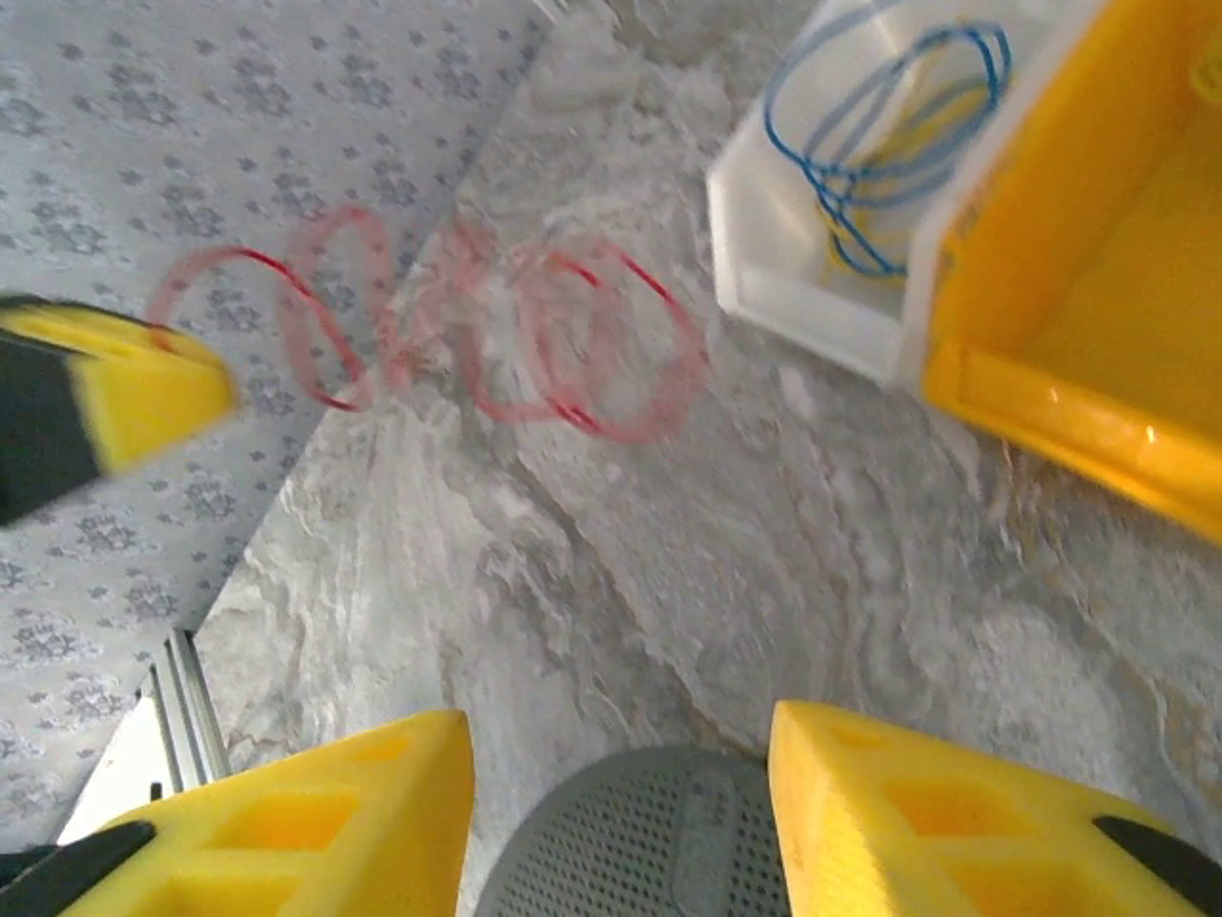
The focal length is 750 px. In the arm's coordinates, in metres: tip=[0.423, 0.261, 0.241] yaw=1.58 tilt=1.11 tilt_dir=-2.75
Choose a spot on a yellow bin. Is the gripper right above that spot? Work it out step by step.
Yellow bin: at (1075, 287)
Going straight down, the gripper lands at: (1026, 828)
Offset right in the image ≈ 0.074 m
Offset up in the image ≈ 0.183 m
Image right, in the arm's axes = (cos(yaw), sin(yaw)) = (cos(1.58), sin(1.58)) = (-0.009, 1.000)
Image up, in the arm's axes = (-sin(yaw), cos(yaw)) = (-1.000, -0.009)
Move = offset right × image right + offset up × image up = 0.074 × (-0.009, 1.000) + 0.183 × (-1.000, -0.009) = (-0.184, 0.072) m
Target = tip + move = (0.423, 0.261) + (-0.184, 0.072) = (0.239, 0.333) m
Length of the move = √((-0.184)² + 0.072²) = 0.198 m
Lined up (within 0.02 m)? 0.198 ≥ 0.02, so no
